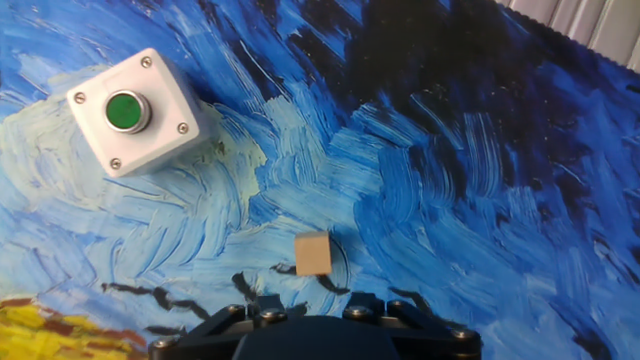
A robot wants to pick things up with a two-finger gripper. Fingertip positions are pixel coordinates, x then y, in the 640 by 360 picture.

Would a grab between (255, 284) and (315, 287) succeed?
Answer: No

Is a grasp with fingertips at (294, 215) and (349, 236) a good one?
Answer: No

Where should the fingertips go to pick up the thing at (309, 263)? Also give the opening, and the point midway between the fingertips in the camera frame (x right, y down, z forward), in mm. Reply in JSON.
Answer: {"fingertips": [[284, 251], [342, 248]], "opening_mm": 50, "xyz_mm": [-8, 63, 382]}

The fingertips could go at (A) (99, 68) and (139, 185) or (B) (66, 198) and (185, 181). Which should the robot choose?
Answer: A

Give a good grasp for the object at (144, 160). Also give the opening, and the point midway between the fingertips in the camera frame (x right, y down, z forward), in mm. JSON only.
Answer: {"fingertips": [[103, 67], [180, 164]], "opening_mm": 89, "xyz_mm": [-132, -43, 330]}

